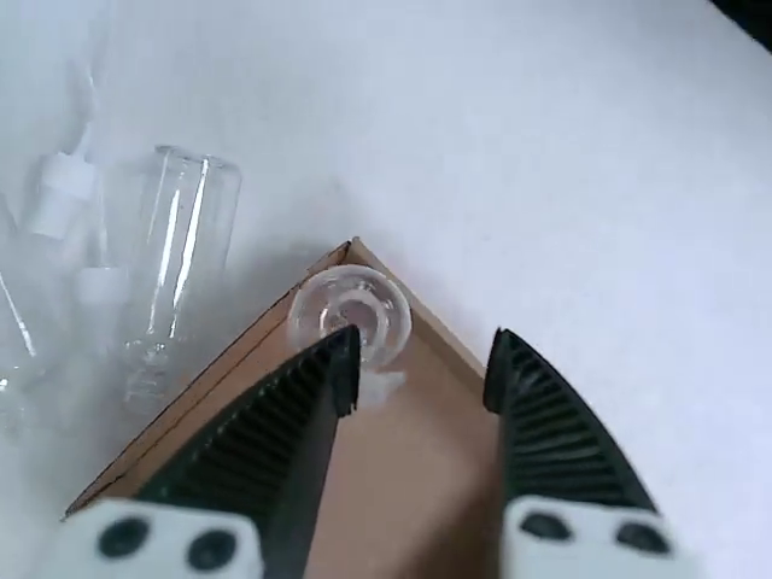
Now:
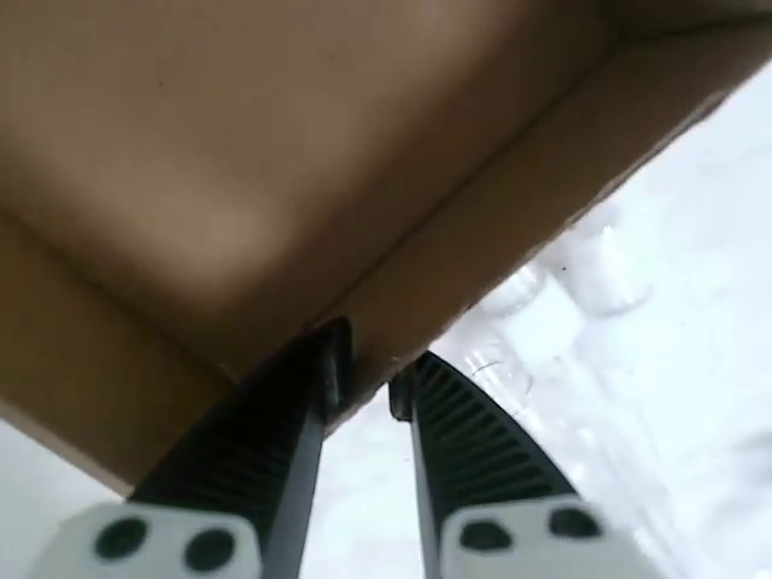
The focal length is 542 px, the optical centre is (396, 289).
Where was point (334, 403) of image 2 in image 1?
on the gripper
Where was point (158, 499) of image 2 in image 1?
on the gripper
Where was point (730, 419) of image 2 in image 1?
out of view
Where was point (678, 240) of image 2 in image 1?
out of view
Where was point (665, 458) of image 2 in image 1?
out of view
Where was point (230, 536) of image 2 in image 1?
on the gripper
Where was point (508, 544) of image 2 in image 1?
on the gripper
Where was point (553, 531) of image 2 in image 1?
on the gripper
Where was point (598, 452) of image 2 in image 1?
out of view
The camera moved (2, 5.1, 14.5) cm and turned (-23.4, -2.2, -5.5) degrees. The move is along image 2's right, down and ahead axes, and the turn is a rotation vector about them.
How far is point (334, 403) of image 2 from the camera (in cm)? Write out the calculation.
Match in image 1: it moves with the camera, so can't triangulate
Depth ≈ 12.2 cm
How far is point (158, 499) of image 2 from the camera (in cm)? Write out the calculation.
Match in image 1: it moves with the camera, so can't triangulate
Depth ≈ 8.0 cm
